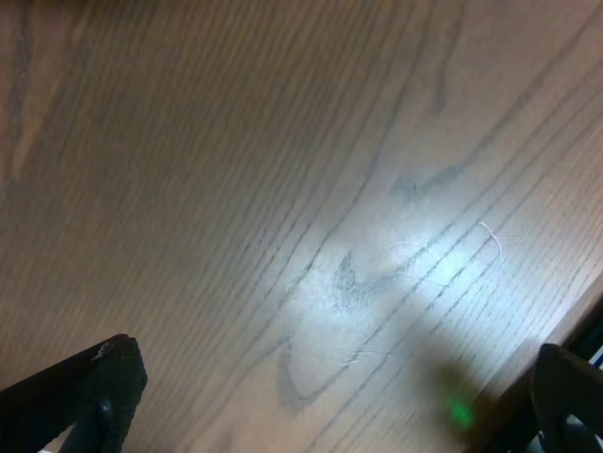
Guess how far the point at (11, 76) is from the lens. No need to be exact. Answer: Around 8 in.
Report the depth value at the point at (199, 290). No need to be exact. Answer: Around 10 in.
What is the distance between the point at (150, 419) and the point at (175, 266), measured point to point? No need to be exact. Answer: Around 4 in.
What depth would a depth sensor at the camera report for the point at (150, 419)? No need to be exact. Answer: Around 11 in.
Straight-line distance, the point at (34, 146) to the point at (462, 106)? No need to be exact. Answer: Around 9 in.
